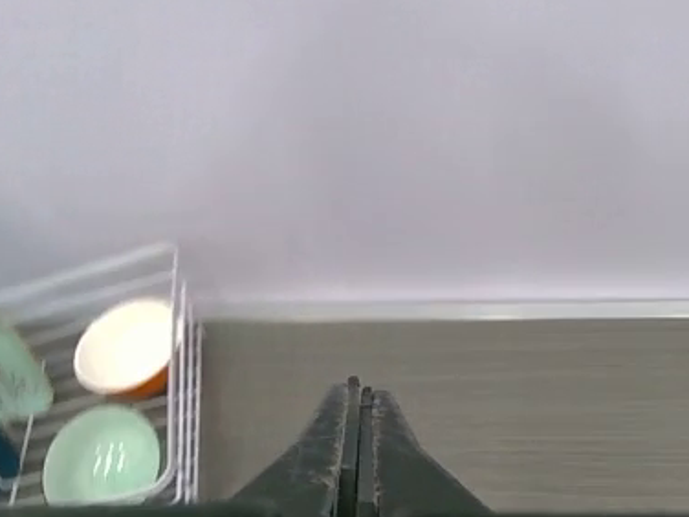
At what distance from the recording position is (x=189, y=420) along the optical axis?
0.694 m

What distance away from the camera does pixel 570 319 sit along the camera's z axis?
73.9cm

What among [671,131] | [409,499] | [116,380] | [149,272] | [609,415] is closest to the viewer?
[409,499]

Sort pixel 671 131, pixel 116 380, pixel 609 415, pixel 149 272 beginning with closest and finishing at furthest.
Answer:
pixel 671 131 < pixel 609 415 < pixel 116 380 < pixel 149 272

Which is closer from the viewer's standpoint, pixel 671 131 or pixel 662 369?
pixel 671 131

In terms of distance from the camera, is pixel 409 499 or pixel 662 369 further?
pixel 662 369

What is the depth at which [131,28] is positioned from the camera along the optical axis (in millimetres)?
628

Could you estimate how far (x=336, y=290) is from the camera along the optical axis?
2.707 ft

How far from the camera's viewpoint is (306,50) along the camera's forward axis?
0.611 meters

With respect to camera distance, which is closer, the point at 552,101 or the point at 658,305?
the point at 552,101

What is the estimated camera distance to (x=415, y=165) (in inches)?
26.66

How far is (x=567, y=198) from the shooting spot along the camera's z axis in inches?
26.53

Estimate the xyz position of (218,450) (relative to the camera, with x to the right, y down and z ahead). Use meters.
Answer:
(-0.127, 0.194, 0.717)

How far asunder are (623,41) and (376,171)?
0.799 ft

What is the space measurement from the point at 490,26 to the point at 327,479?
53.0 centimetres

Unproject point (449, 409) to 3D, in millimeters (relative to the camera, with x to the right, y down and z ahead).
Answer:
(104, 149, 693)

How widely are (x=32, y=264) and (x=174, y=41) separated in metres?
0.400

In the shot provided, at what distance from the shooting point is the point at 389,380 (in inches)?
28.88

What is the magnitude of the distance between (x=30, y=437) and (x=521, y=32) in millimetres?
624

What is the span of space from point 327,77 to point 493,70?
0.461 feet

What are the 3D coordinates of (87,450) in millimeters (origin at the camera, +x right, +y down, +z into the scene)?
(-237, 177, 655)

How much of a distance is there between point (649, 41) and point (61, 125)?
0.535m

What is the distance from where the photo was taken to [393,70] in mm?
611
